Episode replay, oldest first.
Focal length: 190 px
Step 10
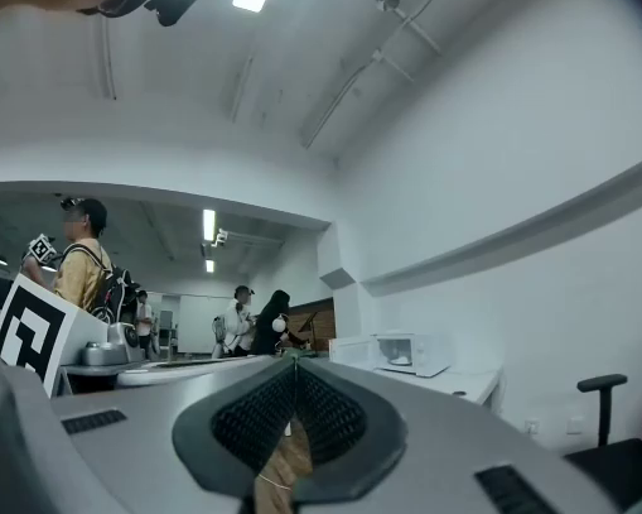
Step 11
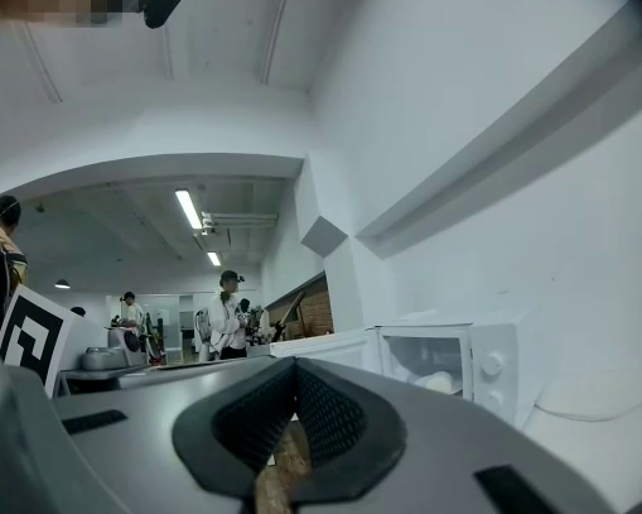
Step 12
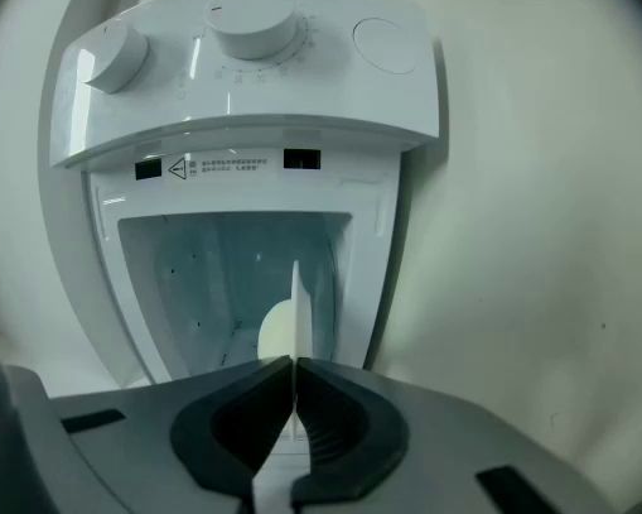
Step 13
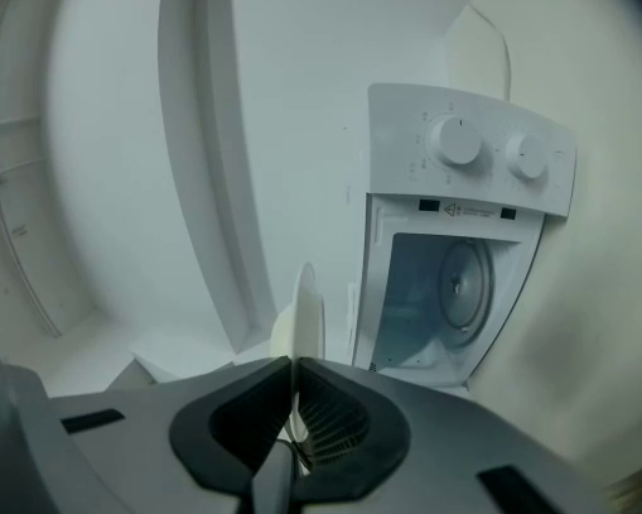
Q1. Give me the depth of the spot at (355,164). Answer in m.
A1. 0.49

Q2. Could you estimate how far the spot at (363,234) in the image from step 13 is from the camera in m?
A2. 0.21

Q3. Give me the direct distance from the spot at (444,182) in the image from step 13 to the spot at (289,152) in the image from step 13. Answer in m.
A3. 0.46

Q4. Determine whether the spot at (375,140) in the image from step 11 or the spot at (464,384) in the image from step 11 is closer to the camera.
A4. spot at (464,384) in the image from step 11

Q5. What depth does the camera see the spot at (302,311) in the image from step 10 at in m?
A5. 3.18

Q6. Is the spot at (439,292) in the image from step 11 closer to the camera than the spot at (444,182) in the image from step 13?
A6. no

